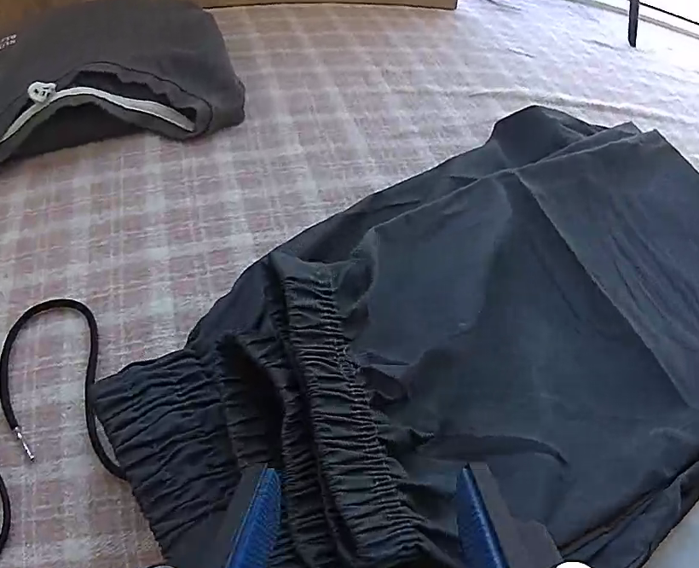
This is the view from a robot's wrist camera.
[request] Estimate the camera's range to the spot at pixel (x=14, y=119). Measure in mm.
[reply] Its depth is about 309 millimetres.
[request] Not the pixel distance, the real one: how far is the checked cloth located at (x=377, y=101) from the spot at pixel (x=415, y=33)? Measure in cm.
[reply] Estimated: 16.4 centimetres.
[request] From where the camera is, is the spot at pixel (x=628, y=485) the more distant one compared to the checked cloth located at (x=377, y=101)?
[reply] no
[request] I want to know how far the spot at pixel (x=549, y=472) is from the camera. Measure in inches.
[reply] Estimated at 7.9 inches.
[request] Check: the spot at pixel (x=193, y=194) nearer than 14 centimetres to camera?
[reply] no
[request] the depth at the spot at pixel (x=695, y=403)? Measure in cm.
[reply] Looks like 23.9 centimetres.
